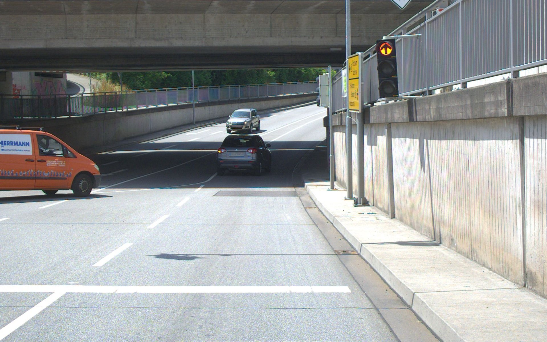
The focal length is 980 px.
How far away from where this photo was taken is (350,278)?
37.0 ft

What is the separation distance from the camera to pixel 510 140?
979cm

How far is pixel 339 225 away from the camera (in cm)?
1861

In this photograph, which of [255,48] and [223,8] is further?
[255,48]

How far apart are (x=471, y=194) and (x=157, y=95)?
195 ft

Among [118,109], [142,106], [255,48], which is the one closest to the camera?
[255,48]

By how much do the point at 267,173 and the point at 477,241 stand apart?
87.2 feet

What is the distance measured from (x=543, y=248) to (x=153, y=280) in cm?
441

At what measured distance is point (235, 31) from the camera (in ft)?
119

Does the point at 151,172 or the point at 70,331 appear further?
the point at 151,172

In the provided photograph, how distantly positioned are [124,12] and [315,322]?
92.7ft

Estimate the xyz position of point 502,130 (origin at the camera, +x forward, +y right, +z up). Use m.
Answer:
(10.06, 2.38, 0.37)

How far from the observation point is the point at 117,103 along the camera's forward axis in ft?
201

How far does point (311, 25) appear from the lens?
3670 centimetres

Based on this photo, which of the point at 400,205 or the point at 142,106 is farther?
the point at 142,106

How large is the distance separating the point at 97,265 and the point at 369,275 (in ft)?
11.5

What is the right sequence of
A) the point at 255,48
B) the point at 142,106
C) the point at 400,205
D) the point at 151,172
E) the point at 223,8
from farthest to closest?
the point at 142,106 → the point at 255,48 → the point at 151,172 → the point at 223,8 → the point at 400,205

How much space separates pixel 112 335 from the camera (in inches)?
316

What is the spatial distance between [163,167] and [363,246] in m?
28.1

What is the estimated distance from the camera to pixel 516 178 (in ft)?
31.5

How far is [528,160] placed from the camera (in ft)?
30.1

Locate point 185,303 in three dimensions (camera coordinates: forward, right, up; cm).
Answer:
(955, -84, -132)

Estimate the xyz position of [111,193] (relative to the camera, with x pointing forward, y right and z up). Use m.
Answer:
(28.21, -4.62, -0.75)
